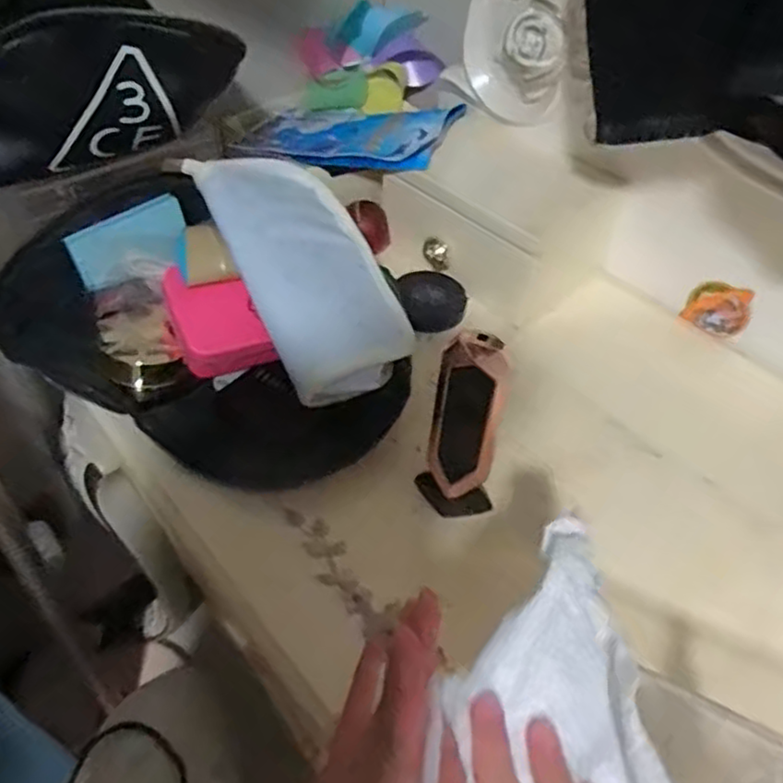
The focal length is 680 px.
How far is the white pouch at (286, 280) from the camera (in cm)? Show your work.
Opposite edges: (249, 157), (369, 390)
Actual size ≈ 19.6 cm
Size in pixels = √((369 - 249)² + (390 - 157)²) = 262 px
Depth = focal length · actual size / size in pixels = 680 · 19.6 / 262 = 50.9 cm
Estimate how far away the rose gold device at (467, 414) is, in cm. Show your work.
Opposite edges: (473, 331), (450, 519)
Actual size ≈ 11.6 cm
Size in pixels = √((473 - 450)² + (519 - 331)²) = 189 px
Depth = focal length · actual size / size in pixels = 680 · 11.6 / 189 = 41.7 cm
